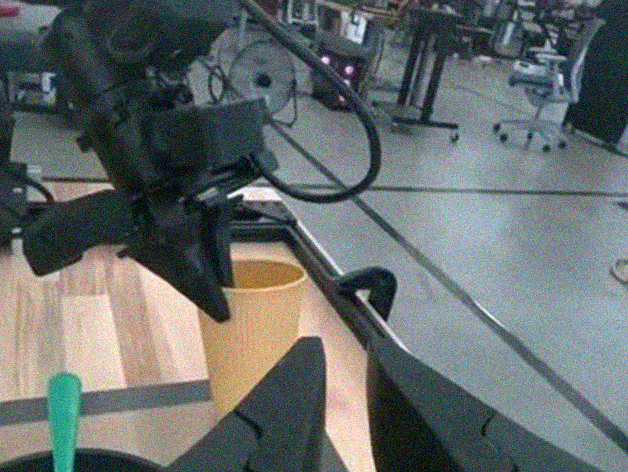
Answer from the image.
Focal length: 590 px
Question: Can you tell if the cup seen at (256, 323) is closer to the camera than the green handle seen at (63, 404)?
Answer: Nope

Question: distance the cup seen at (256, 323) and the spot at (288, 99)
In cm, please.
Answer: 449.2 cm

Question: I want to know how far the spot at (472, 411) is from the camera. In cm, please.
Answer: 7.4 cm

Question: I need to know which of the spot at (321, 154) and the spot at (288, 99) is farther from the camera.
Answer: The spot at (288, 99)

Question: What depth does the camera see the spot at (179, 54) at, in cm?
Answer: 33.4 cm

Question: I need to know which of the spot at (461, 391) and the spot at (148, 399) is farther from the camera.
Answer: The spot at (148, 399)

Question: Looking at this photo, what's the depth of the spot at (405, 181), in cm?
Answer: 381.8 cm

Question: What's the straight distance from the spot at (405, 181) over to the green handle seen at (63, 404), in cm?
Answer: 362.6 cm

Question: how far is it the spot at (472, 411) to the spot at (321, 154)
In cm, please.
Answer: 394.9 cm

